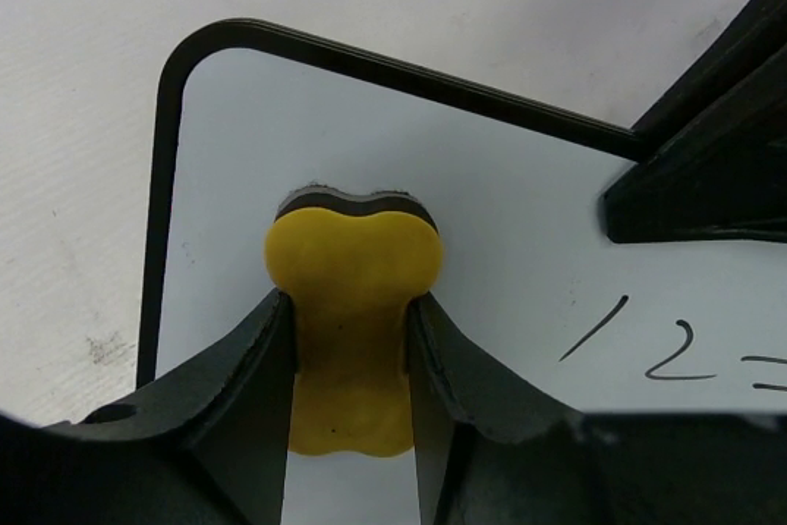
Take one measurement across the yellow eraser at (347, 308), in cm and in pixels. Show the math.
Actual size: about 6.6 cm
Edge pixels: (335, 452), (358, 198)
Apparent size = sqrt((358 - 335)^2 + (452 - 198)^2) = 255 px
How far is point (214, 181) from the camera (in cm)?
14.1
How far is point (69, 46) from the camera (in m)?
0.270
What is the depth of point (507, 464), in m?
0.043
